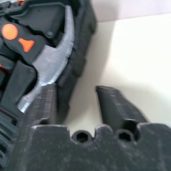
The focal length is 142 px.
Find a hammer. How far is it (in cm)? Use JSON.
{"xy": [50, 64], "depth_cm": 12.7}
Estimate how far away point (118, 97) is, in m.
0.08
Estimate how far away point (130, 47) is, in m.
0.12
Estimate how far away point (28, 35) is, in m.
0.15
